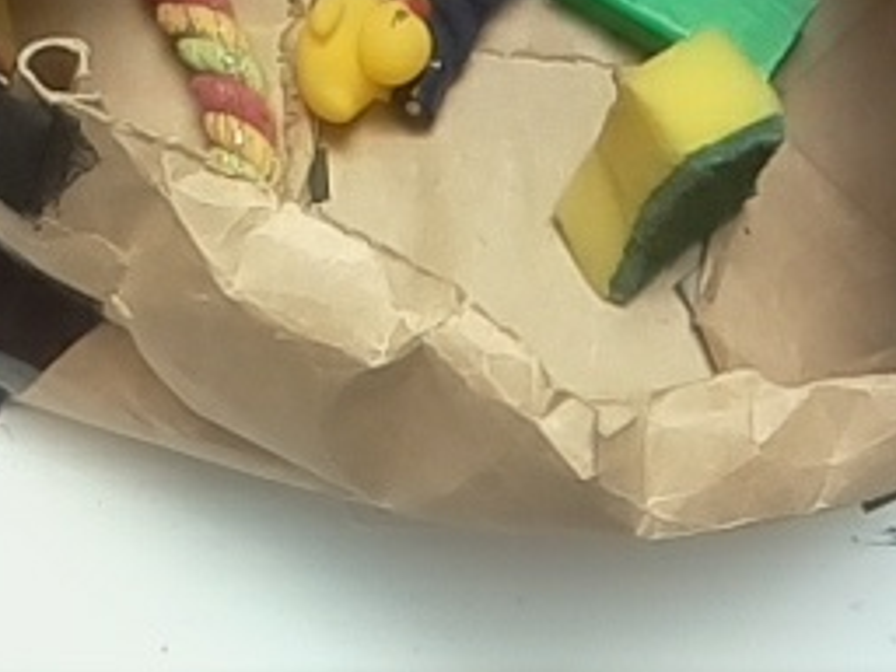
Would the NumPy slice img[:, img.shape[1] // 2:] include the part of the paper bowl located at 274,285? No.
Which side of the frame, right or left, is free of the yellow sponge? Left.
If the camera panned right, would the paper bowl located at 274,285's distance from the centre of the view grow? Yes.
